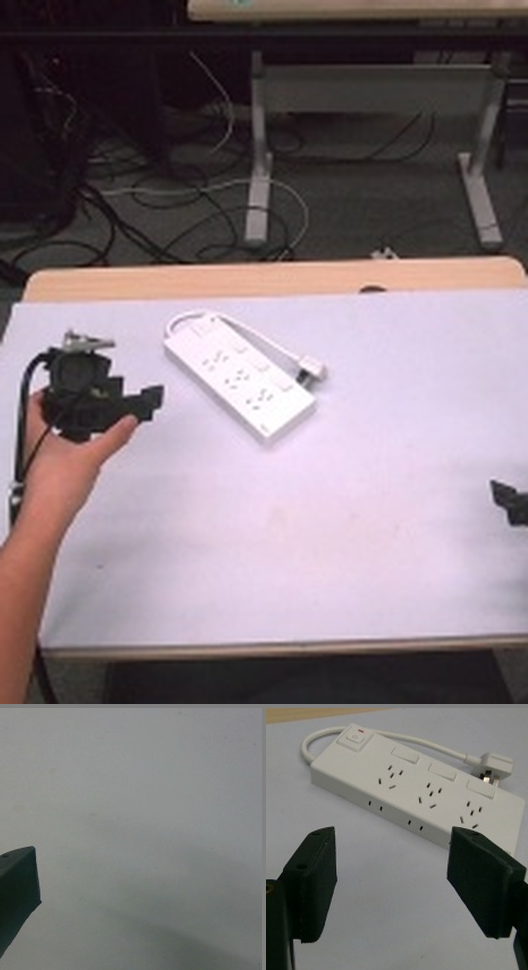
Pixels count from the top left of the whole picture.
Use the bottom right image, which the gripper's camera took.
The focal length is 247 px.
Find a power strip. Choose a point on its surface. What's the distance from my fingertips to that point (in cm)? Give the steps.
Where the fingertips would meet: at (398, 860), depth ~ 11.4 cm
Power strip: at (420, 793), depth ~ 24.6 cm
Ahead = object depth - fingertip depth = 24.6 - 11.4 = 13.2 cm
Right of the fingertips ~ 3.4 cm
Down from the fingertips ~ -5.8 cm
Distance = sqrt(ahead**2 + right**2 + down**2) = sqrt(13.2**2 + 3.4**2 + (-5.8)**2) = 14.8 cm
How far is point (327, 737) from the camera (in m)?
0.304
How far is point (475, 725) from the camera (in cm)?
35.9
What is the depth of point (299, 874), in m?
0.076
